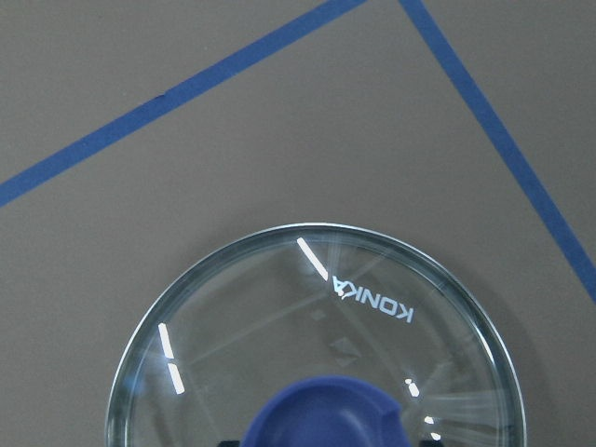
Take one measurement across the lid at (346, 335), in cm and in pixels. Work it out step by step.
Actual span: about 17.0 cm
Edges: (133, 335), (497, 335)
Span in pixels = 497 - 133 = 364 px
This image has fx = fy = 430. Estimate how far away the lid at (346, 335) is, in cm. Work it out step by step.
Distance from the camera = focal length * actual span / span in pixels = 430 * 17.0 / 364 = 20.1 cm
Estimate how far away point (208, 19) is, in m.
0.219
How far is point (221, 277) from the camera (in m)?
0.207
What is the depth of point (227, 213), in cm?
21.1
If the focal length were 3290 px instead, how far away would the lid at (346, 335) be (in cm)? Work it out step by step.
Distance from the camera = focal length * actual span / span in pixels = 3290 * 17.0 / 364 = 153.7 cm
